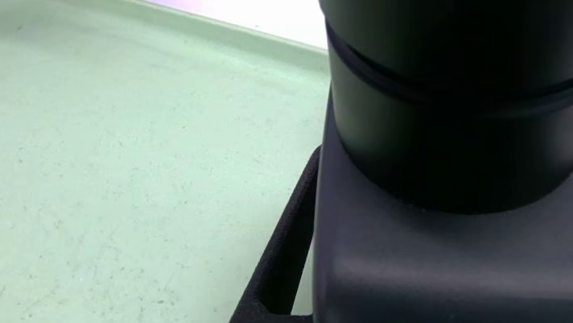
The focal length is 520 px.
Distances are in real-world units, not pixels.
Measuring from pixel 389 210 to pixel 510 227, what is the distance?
14 millimetres

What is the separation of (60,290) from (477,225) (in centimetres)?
16.6

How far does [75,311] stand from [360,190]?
14.8 centimetres

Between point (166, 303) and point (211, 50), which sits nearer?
point (166, 303)

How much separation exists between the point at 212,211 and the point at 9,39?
16.7cm

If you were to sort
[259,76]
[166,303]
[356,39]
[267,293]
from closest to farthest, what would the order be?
1. [356,39]
2. [267,293]
3. [166,303]
4. [259,76]

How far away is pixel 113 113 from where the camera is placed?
0.790 feet

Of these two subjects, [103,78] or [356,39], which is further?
[103,78]

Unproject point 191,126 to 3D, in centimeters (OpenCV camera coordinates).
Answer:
(-3.8, -1.4, 22.6)

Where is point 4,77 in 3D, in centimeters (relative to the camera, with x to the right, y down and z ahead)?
(-12.9, -3.9, 27.1)

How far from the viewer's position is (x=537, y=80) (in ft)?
0.144

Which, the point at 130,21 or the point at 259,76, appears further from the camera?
the point at 130,21

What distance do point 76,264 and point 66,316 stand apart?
19mm

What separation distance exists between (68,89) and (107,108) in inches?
1.04

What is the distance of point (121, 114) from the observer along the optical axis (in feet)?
0.784

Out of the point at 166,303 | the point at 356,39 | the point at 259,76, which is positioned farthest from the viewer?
the point at 259,76

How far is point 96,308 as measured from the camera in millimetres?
180

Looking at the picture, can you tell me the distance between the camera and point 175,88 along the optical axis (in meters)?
0.243

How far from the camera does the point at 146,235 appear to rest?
0.640ft

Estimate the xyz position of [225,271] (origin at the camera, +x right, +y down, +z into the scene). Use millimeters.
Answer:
(-19, 37, 179)

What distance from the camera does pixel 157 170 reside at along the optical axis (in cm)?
21.4

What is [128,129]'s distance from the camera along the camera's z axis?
0.232 m

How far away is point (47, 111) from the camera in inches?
9.83
